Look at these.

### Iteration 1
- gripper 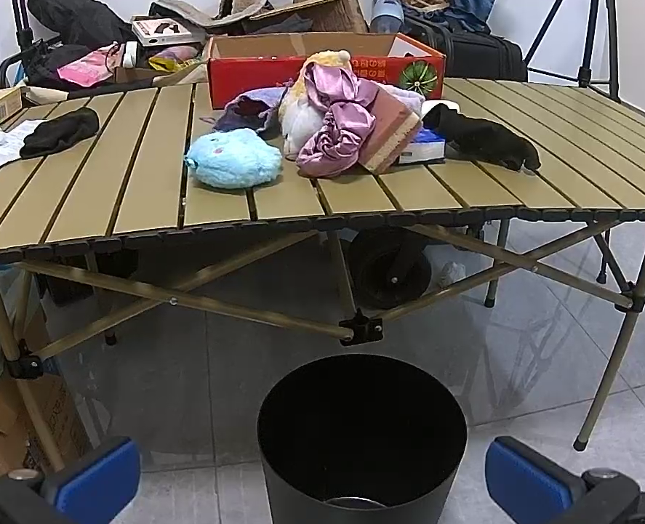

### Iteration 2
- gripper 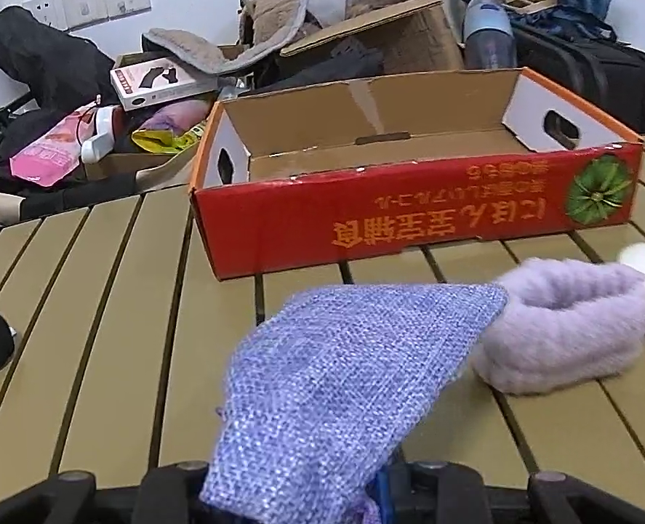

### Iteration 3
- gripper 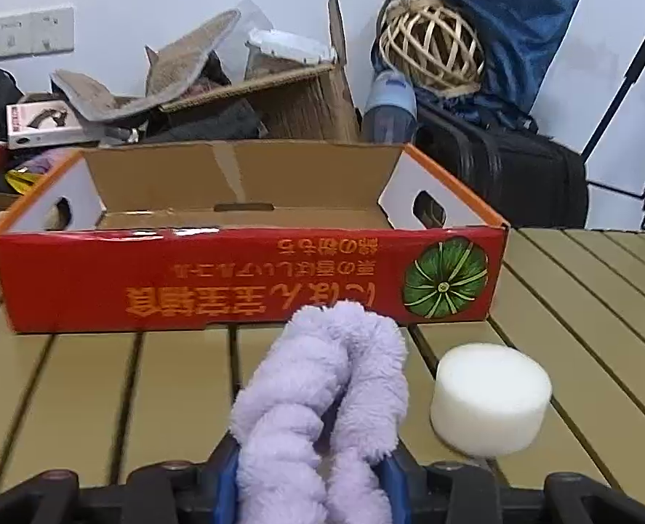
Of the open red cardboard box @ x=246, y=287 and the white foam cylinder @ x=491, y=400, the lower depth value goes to the white foam cylinder.
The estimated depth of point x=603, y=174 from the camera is 1205 mm.
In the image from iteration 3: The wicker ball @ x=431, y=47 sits 886 mm from the camera.
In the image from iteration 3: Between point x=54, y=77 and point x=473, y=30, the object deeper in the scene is point x=473, y=30.
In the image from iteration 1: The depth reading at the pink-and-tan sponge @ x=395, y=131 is 494 mm.
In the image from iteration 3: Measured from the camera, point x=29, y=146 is 616 mm away.
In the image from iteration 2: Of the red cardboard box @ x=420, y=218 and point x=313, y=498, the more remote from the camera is the red cardboard box @ x=420, y=218.
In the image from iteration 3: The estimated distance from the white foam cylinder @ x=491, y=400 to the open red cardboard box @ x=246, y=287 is 160 mm.
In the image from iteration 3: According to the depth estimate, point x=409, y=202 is 495 mm from the camera.
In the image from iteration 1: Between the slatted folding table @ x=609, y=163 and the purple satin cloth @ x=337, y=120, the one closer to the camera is the purple satin cloth.
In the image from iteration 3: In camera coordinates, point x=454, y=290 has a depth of 350 mm.
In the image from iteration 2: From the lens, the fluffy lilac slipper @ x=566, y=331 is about 229 mm away.
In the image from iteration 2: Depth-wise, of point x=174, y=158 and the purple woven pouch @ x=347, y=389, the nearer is the purple woven pouch @ x=347, y=389.
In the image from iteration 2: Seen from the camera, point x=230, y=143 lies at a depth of 513 mm.
